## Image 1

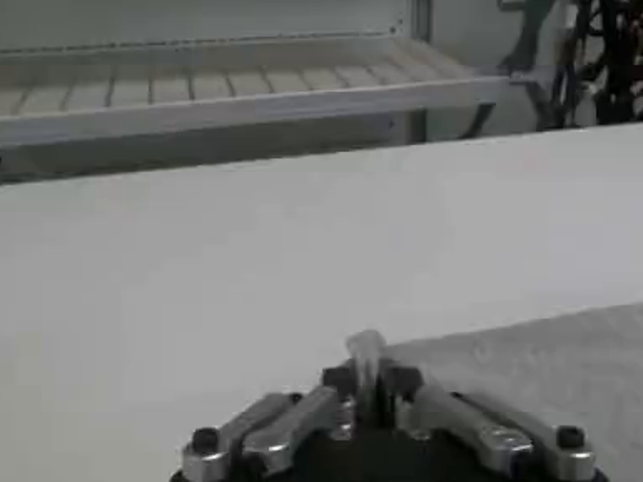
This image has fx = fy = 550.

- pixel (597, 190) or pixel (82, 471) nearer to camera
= pixel (82, 471)
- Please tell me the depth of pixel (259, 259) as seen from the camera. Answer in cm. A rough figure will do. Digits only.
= 31
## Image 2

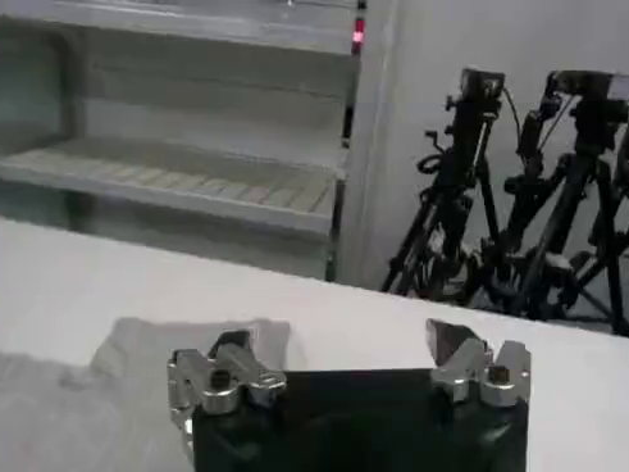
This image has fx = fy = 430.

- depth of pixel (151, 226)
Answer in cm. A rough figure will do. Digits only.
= 143
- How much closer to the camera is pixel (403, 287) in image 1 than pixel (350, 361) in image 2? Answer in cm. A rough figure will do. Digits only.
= 12
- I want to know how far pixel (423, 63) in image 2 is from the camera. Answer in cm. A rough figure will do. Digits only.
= 125
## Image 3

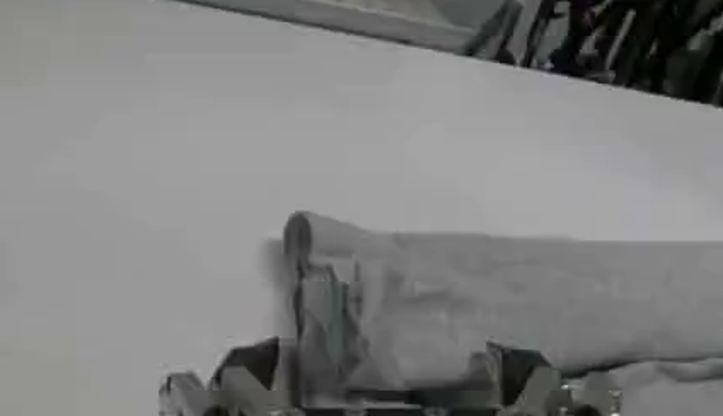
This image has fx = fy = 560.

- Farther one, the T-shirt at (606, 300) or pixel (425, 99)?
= pixel (425, 99)
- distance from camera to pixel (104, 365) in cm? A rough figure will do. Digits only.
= 20
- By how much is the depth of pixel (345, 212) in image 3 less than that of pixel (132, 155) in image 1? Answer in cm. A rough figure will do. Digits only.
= 78
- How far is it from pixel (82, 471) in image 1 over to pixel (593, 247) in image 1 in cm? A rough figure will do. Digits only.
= 28
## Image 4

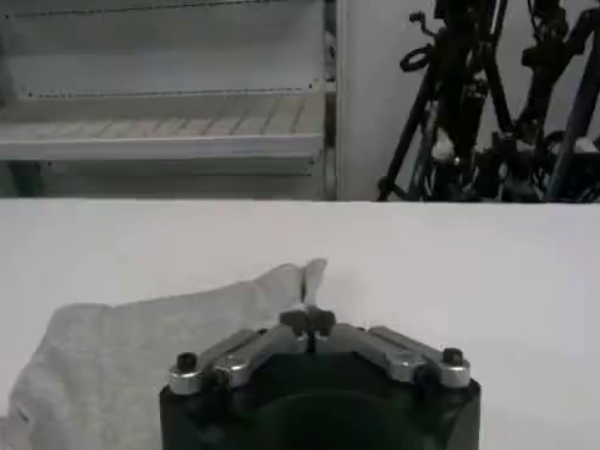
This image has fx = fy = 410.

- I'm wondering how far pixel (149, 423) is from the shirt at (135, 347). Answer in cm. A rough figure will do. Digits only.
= 5
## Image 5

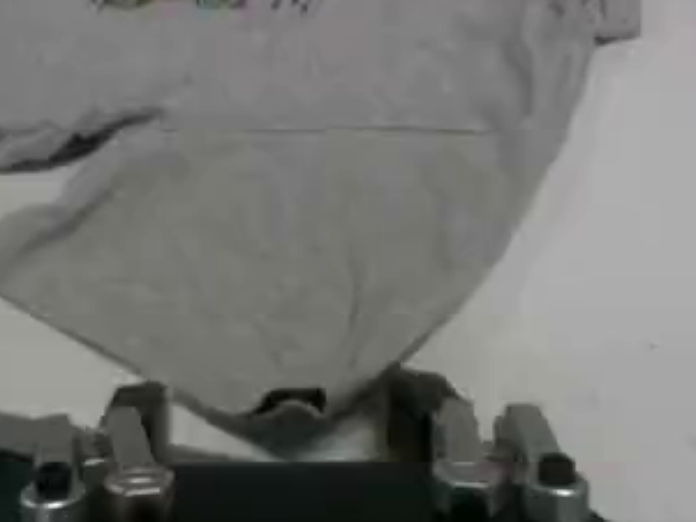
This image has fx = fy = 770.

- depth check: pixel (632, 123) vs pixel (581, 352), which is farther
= pixel (632, 123)
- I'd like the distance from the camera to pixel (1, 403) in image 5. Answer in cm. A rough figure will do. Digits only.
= 25
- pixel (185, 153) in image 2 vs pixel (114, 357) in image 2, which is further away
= pixel (185, 153) in image 2
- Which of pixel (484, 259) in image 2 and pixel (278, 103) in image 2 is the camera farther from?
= pixel (278, 103) in image 2
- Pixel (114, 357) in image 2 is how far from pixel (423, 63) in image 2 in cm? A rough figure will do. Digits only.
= 118
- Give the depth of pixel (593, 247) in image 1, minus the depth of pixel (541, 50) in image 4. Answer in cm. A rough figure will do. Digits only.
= -40
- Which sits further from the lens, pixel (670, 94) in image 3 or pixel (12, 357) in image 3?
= pixel (670, 94) in image 3
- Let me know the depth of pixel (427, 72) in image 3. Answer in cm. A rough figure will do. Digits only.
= 60
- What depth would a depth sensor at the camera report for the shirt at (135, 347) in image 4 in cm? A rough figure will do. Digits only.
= 22
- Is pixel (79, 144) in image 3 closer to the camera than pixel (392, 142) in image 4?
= yes
